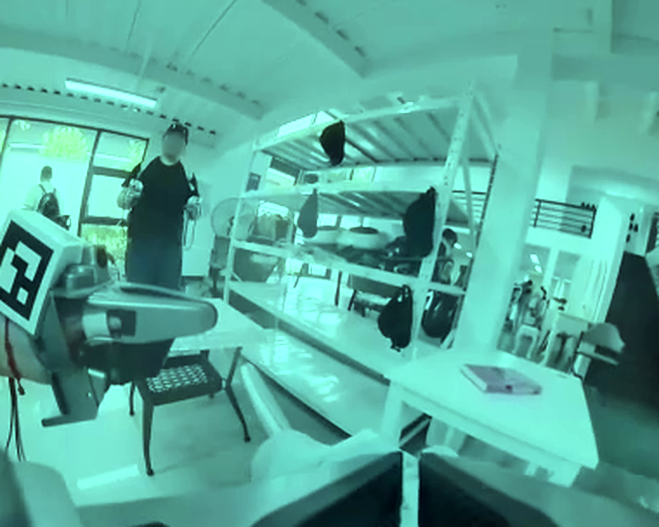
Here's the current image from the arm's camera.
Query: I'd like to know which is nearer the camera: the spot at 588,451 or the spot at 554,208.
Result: From the camera's viewpoint, the closer of the spot at 588,451 and the spot at 554,208 is the spot at 588,451.
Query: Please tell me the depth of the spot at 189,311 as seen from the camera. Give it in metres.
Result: From where the picture was taken, the spot at 189,311 is about 0.23m away.
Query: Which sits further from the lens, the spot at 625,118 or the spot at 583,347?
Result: In this photo, of the spot at 583,347 and the spot at 625,118, the more distant one is the spot at 625,118.
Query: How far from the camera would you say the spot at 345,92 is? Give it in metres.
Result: The depth of the spot at 345,92 is 2.56m.
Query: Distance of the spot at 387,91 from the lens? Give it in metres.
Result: The spot at 387,91 sits 2.24m from the camera.
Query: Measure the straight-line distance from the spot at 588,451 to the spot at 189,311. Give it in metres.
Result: The spot at 588,451 and the spot at 189,311 sit about 0.77m from each other.
